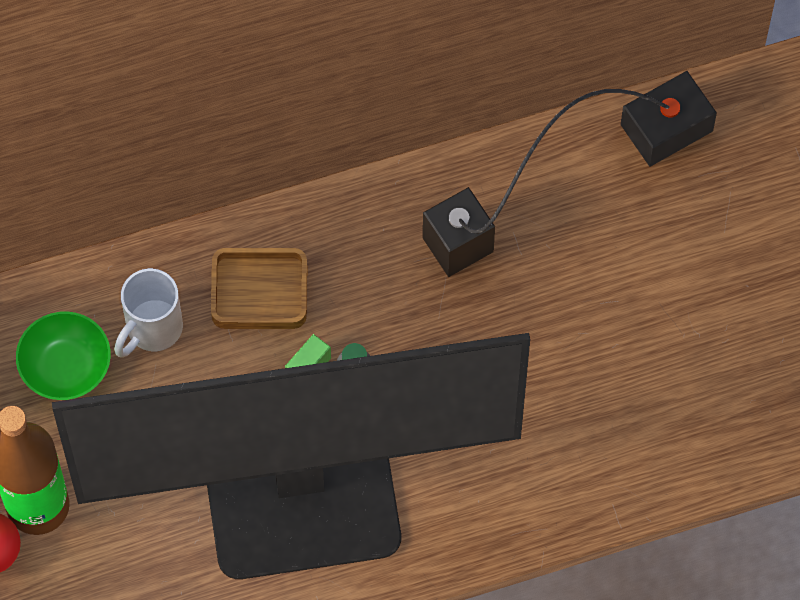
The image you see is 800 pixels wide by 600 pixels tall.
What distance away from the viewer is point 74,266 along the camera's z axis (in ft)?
14.027

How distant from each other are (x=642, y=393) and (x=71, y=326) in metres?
0.696

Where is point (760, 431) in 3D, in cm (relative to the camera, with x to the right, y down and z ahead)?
(43.4, 15.8, 419.5)

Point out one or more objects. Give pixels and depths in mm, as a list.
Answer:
- mug (149,312): 4248 mm
- tray (259,288): 4261 mm

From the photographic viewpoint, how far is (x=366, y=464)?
4169 millimetres

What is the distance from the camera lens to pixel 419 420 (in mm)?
3947

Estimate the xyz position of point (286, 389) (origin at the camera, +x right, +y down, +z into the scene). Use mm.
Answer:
(-123, 97, 3789)

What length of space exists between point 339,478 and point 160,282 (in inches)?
12.61

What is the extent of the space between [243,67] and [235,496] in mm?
716

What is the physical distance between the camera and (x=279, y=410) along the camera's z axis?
3846 millimetres

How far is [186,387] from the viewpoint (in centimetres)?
374.3

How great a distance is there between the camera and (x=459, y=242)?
4.195m

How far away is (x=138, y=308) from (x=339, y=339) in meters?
0.248

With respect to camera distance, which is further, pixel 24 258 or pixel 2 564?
pixel 24 258

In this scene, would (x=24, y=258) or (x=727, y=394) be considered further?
(x=24, y=258)

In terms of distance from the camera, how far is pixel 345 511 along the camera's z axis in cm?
414.7

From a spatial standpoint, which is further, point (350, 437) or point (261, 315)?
point (261, 315)

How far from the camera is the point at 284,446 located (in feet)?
12.982
